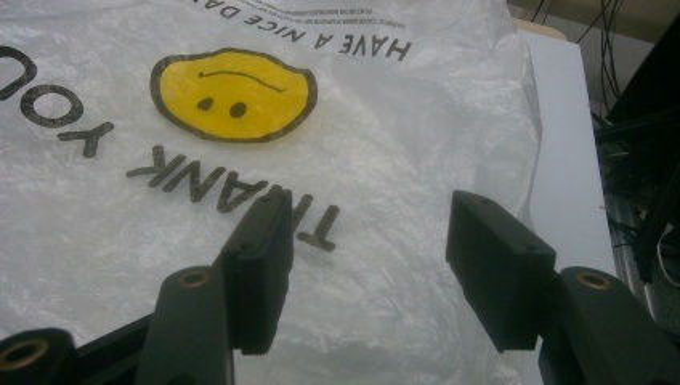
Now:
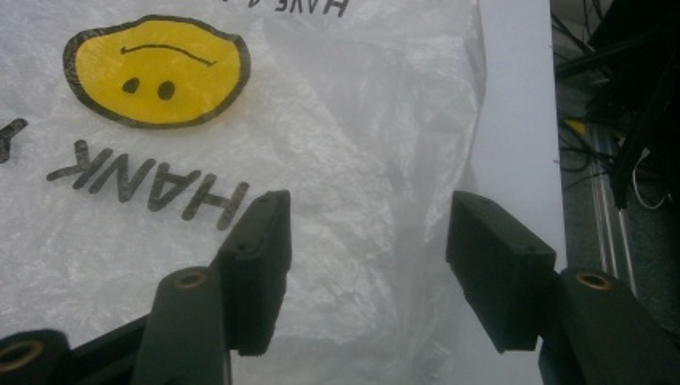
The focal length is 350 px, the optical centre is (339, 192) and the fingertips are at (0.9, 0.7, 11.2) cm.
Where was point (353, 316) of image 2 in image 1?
[415, 328]
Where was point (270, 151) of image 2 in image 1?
[333, 169]
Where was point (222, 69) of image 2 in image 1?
[290, 96]
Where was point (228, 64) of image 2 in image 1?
[297, 93]
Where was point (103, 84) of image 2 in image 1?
[181, 100]
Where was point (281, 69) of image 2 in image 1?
[346, 100]
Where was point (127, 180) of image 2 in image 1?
[198, 183]
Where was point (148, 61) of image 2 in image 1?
[222, 85]
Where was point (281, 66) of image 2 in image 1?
[346, 97]
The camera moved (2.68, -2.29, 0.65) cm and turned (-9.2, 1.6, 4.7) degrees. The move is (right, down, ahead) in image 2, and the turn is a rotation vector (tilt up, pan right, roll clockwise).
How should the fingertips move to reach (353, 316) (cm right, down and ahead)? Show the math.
In image 1: (415, 328)
Lens distortion: small
Without the rotation = (415, 328) rotated by (9.2, -1.6, -4.7) degrees = (410, 260)
Shift in x = 410 - 353 = 57 px
Pixels from centre = 410 - 339 = 71 px
Depth = (focal length × move right - pixels from centre × move ahead) / shift = (350 × 2.68 - 71 × 0.65) / 57 = (938 - 46.15) / 57 = 891.85 / 57 = 15.6 cm
Right of the camera = (x - centre x) × depth / focal length = (353 - 339) × 15.6 / 350 = 0.6 cm
Down from the camera = (y - centre y) × depth / focal length = (316 - 192) × 15.6 / 350 = 5.5 cm
From the fingertips = (right, down, depth) - fingertips = (0.6, 5.5, 15.6) - (0.9, 0.7, 11.2) = (-0.3, 4.8, 4.4) cm
Would closing now pinch that exact spot? no
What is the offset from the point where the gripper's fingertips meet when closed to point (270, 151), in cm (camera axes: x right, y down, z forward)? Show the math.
In image 1: (333, 169)
Lens distortion: small
Without the rotation = (333, 169) rotated by (9.2, -1.6, -4.7) degrees = (319, 112)
Shift in x = 319 - 270 = 49 px
Pixels from centre = 319 - 339 = -20 px
Depth = (focal length × move right - pixels from centre × move ahead) / shift = (350 × 2.68 - (-20) × 0.65) / 49 = (938 - (-13)) / 49 = 951 / 49 = 19.4 cm
Right of the camera = (x - centre x) × depth / focal length = (270 - 339) × 19.4 / 350 = -3.8 cm
Down from the camera = (y - centre y) × depth / focal length = (151 - 192) × 19.4 / 350 = -2.3 cm
From the fingertips = (right, down, depth) - fingertips = (-3.8, -2.3, 19.4) - (0.9, 0.7, 11.2) = (-4.7, -3.0, 8.2) cm
Would closing now pinch that exact spot? no
